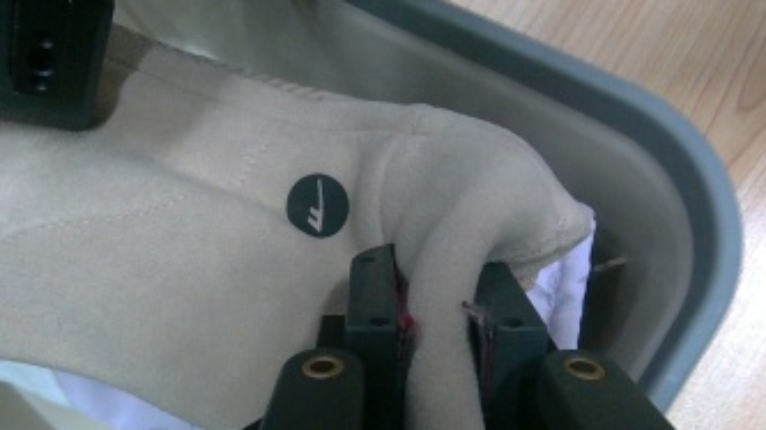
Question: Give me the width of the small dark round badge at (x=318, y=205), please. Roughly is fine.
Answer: About 13 mm.

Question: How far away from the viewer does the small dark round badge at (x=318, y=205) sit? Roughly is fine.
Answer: About 112 mm.

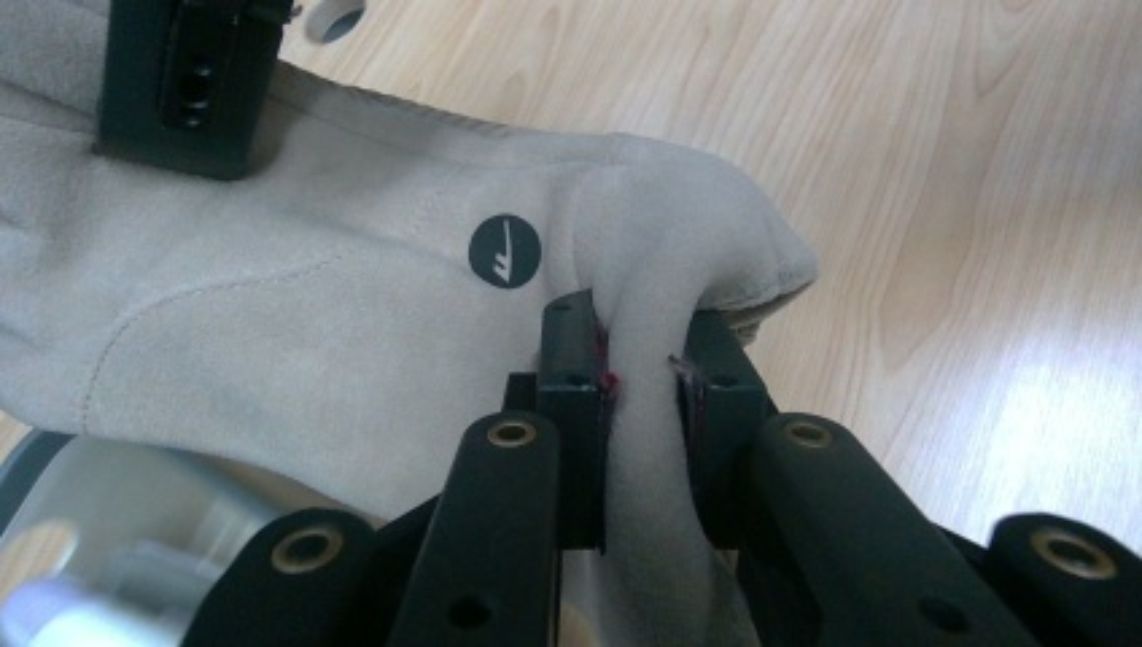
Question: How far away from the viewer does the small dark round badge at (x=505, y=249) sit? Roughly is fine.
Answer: About 116 mm.

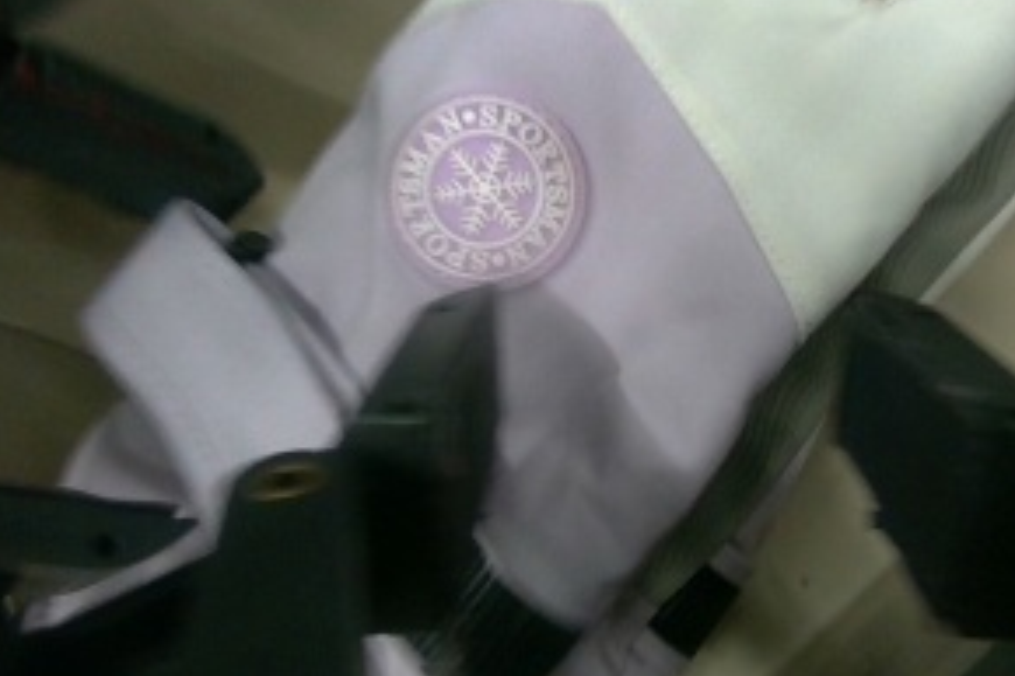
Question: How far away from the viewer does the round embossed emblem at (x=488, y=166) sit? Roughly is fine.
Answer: About 115 mm.

